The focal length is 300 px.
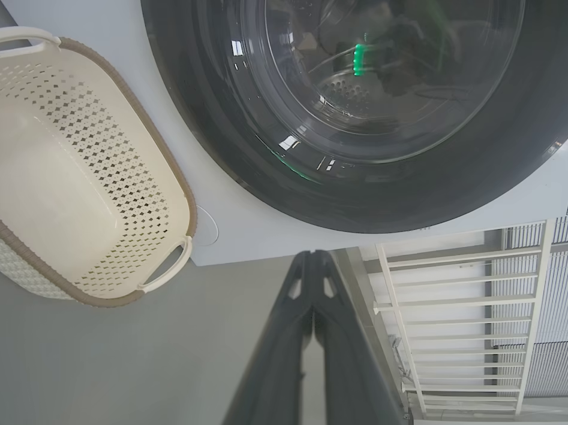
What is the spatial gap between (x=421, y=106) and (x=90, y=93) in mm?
422

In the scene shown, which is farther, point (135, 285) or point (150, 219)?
point (150, 219)

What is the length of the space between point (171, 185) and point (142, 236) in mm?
96

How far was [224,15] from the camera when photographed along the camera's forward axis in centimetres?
31.4

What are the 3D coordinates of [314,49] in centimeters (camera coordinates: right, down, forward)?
(3.7, -19.8, 34.9)

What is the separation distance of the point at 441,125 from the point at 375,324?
5.291 ft

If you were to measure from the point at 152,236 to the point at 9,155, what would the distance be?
20.3 cm

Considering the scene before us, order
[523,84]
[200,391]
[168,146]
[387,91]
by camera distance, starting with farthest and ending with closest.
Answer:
[200,391] > [168,146] > [387,91] > [523,84]

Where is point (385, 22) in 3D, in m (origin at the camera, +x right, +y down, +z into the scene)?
(0.113, -0.213, 0.310)

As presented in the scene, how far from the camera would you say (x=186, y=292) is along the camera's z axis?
609mm

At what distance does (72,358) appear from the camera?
418mm

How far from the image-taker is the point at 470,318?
63.93 inches

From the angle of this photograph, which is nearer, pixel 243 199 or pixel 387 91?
pixel 387 91

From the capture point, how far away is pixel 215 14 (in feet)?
1.008

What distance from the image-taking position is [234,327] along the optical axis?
0.708 metres

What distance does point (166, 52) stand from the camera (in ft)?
1.083

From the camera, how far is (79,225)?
46.7 cm

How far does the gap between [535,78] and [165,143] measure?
45.9 cm

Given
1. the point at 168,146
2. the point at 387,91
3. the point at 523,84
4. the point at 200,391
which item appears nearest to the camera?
the point at 523,84

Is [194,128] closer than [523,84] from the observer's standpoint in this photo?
No

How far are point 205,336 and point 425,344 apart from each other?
5.783 ft

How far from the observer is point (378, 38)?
1.055ft

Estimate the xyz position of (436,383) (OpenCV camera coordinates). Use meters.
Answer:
(1.142, 1.301, 2.101)
